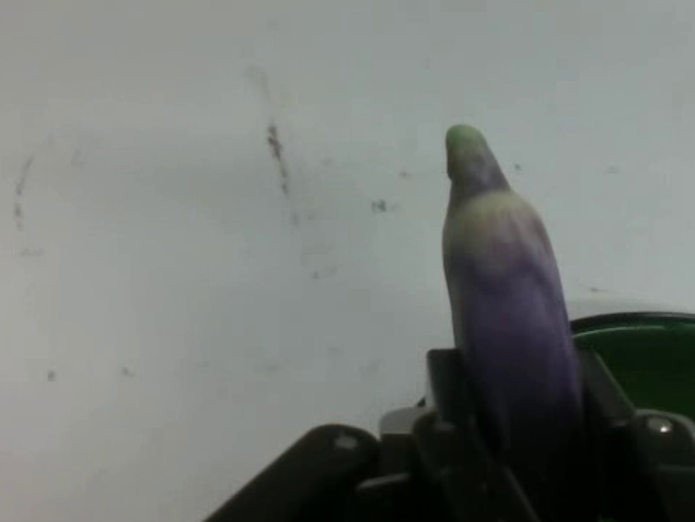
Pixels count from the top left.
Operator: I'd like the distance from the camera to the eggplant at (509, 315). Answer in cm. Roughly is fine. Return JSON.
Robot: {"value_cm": 15}
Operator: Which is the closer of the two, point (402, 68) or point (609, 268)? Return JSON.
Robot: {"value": "point (609, 268)"}
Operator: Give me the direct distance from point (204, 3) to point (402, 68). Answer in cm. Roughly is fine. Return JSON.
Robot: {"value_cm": 11}
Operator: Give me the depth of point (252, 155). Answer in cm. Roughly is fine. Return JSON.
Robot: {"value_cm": 39}
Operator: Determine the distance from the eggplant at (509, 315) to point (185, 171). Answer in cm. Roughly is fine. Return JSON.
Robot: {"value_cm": 26}
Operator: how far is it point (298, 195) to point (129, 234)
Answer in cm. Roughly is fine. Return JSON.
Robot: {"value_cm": 7}
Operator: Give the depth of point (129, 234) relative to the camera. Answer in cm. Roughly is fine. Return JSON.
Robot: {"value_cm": 38}
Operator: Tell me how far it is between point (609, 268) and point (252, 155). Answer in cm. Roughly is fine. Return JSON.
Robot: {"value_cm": 16}
